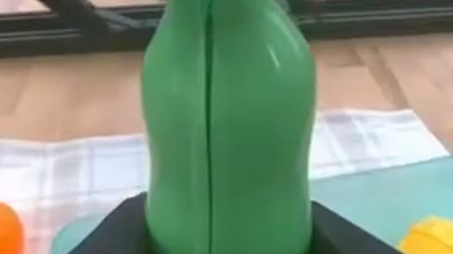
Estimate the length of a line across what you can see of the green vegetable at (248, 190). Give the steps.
Physical size ≈ 2.6 cm
Edges: (147, 190), (308, 190)
Apparent size = 308 - 147 = 161 px
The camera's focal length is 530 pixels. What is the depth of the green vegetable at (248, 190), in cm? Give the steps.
Depth = focal length * physical size / apparent size = 530 * 2.6 / 161 = 8.6 cm
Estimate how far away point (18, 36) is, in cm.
55.6
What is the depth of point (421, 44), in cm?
53.2
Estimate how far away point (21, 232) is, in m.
0.328
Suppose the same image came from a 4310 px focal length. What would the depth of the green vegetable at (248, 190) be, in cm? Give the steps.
Depth = focal length * physical size / apparent size = 4310 * 2.6 / 161 = 69.6 cm
